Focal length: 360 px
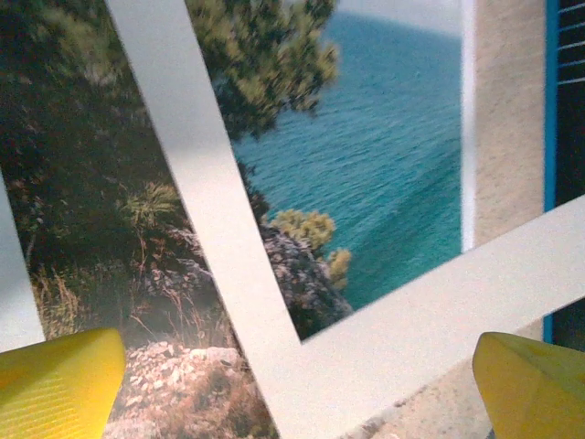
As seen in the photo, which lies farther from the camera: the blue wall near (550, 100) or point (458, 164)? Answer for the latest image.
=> The blue wall near (550, 100).
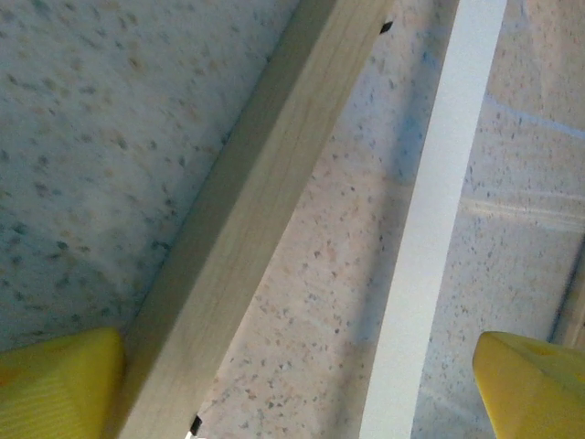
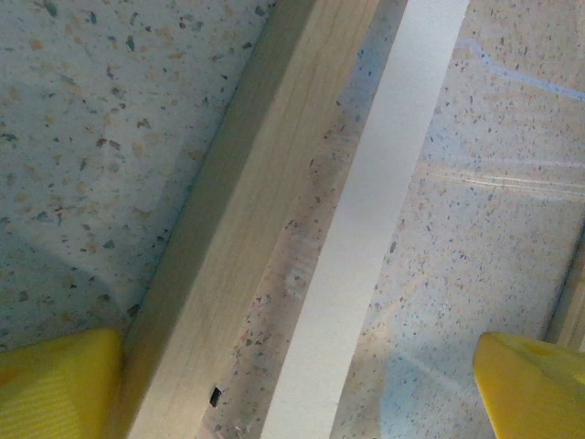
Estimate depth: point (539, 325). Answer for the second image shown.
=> 28.2 centimeters.
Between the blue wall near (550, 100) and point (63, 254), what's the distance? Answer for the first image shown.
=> 47.5 centimeters.
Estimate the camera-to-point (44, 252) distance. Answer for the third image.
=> 8.7 centimeters.
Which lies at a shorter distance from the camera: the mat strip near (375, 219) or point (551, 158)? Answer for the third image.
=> The mat strip near (375, 219).
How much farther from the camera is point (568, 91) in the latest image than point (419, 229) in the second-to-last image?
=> 6.9 centimeters.
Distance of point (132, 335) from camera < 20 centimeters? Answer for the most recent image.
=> Yes.
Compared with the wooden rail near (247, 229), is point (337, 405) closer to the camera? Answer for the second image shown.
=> No.
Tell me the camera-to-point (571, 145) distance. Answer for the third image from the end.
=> 40.9 centimeters.
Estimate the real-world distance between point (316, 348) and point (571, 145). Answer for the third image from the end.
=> 41.1 centimeters.
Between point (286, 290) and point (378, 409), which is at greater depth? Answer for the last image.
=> Point (378, 409).
